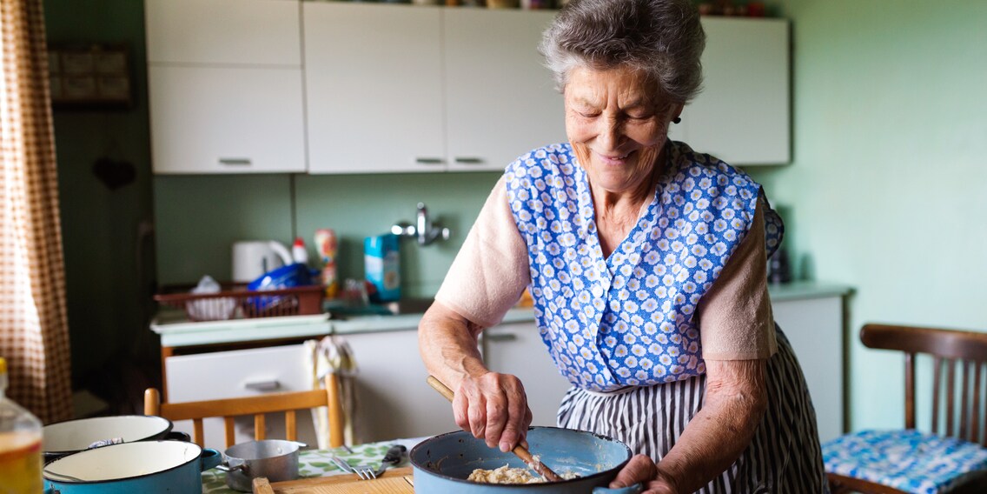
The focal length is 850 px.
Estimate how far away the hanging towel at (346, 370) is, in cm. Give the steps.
Edge pixels: (335, 336), (346, 446)
Physical span ≈ 33.2 cm
Span in pixels = √((346 − 335)² + (446 − 336)²) = 111 px
Distance from the camera = focal length × physical span / span in pixels = 850 × 33.2 / 111 = 254.2 cm
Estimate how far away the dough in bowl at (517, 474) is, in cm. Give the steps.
Edge pixels: (469, 474), (580, 474)
Physical span ≈ 13.7 cm
Span in pixels = 580 − 469 = 111 px
Distance from the camera = focal length × physical span / span in pixels = 850 × 13.7 / 111 = 104.9 cm
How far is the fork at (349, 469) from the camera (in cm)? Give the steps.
Edge pixels: (332, 462), (377, 476)
Physical span ≈ 7.0 cm
Span in pixels = √((377 − 332)² + (476 − 462)²) = 47 px
Distance from the camera = focal length × physical span / span in pixels = 850 × 7.0 / 47 = 126.6 cm
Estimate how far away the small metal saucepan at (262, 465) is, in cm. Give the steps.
Edge pixels: (217, 468), (305, 444)
Physical span ≈ 13.2 cm
Span in pixels = √((305 − 217)² + (468 − 444)²) = 91 px
Distance from the camera = focal length × physical span / span in pixels = 850 × 13.2 / 91 = 123.3 cm
